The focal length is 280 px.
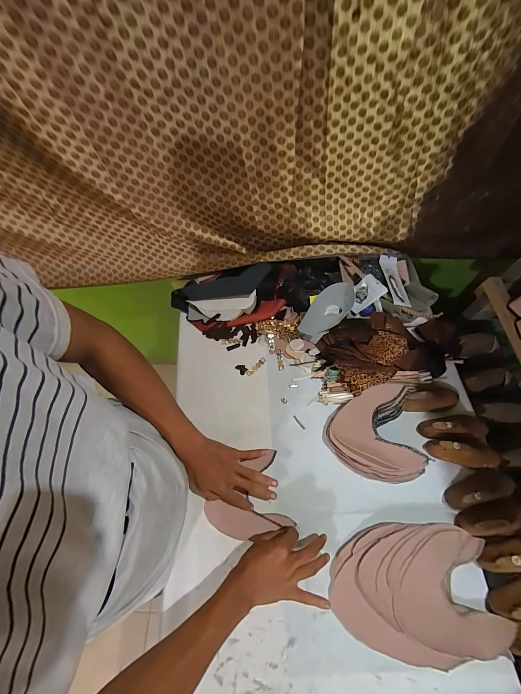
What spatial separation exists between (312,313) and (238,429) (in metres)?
0.337

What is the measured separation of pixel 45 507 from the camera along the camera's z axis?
0.788 feet

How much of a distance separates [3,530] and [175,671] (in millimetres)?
278

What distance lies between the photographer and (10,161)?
60.8 centimetres

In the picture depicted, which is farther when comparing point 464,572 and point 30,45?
point 464,572

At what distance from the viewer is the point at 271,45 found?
45.0cm

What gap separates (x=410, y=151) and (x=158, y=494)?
0.807 meters

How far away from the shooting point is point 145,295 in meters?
1.075

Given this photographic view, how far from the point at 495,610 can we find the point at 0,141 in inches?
50.17

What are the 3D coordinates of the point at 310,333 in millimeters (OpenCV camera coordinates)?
(128, -34, 702)

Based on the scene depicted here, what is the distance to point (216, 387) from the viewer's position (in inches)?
27.14

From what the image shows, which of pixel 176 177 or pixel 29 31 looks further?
pixel 176 177

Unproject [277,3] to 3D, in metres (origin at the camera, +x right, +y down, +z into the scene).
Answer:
(0.024, -0.491, 0.394)

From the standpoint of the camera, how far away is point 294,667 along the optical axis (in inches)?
17.74

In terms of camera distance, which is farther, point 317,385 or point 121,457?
point 317,385

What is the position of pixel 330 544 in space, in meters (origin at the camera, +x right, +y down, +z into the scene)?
(0.132, 0.371, 0.517)

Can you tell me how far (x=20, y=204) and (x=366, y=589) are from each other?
113.4cm

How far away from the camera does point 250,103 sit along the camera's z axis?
1.695ft

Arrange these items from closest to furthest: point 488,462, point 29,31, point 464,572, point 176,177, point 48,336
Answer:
point 48,336
point 29,31
point 464,572
point 488,462
point 176,177

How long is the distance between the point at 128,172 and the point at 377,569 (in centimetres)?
93.4

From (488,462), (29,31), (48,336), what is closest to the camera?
(48,336)

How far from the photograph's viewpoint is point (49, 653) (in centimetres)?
23.0

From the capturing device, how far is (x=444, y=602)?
0.454 meters
